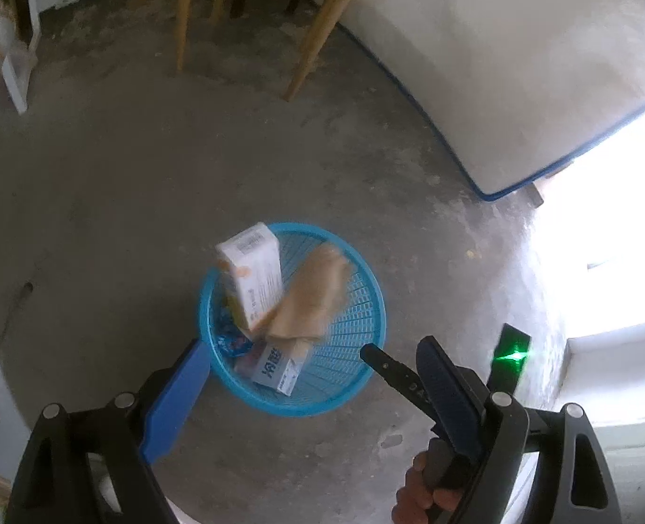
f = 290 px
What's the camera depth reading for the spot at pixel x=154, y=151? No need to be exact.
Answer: about 54cm
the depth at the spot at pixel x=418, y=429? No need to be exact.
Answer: about 62cm
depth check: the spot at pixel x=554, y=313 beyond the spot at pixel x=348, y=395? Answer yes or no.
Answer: yes
